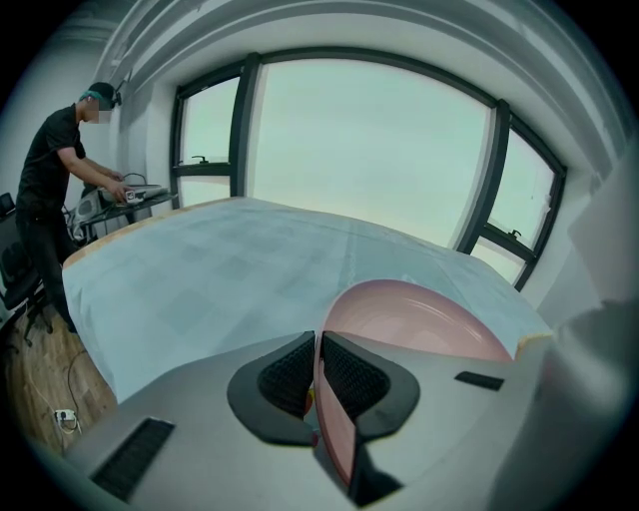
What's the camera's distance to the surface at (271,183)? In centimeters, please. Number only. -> 99.1
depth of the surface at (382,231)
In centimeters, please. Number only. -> 56.6
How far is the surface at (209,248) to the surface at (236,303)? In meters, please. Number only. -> 0.165
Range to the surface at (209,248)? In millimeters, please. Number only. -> 254
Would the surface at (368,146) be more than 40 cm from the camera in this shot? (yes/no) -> Yes.
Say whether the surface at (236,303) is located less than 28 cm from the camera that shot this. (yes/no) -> Yes.
